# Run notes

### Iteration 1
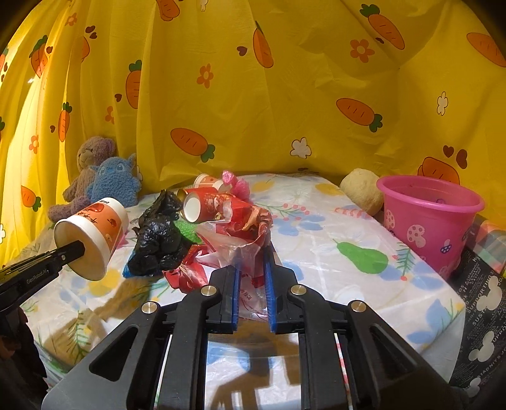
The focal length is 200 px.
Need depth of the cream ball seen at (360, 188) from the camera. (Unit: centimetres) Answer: About 46.4 cm.
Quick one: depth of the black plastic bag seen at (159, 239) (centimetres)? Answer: About 24.1 cm.
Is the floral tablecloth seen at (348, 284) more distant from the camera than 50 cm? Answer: Nope.

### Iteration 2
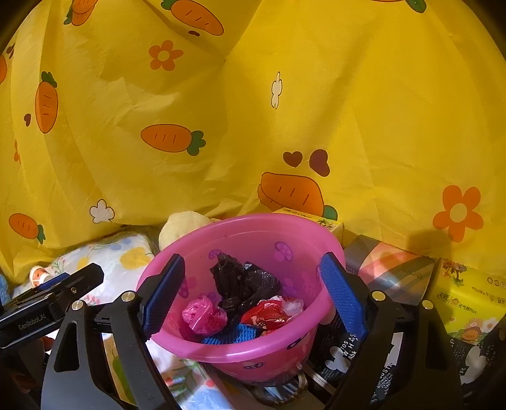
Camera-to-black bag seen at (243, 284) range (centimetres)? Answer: About 28.7 cm.
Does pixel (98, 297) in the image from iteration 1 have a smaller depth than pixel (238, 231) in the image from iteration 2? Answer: Yep.
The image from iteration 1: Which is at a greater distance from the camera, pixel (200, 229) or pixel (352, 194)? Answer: Pixel (352, 194).
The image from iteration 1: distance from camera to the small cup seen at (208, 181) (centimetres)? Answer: About 48.4 cm.
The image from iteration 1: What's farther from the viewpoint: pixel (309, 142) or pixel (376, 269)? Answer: Pixel (309, 142).
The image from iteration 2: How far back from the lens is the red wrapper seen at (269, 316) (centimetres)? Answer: About 24.0 cm.
